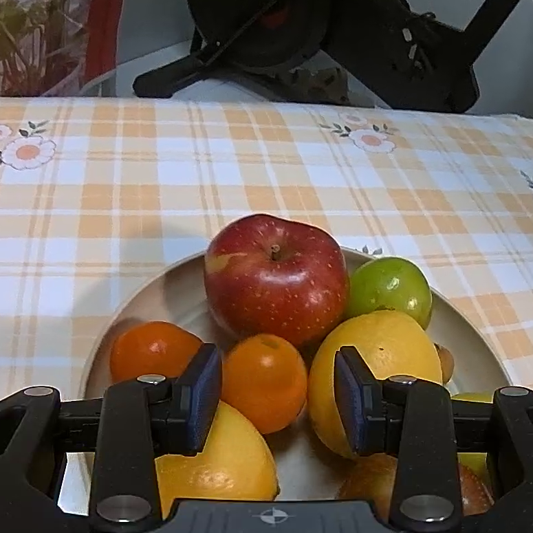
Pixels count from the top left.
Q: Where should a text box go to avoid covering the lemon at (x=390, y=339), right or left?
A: left
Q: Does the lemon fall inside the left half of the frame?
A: no
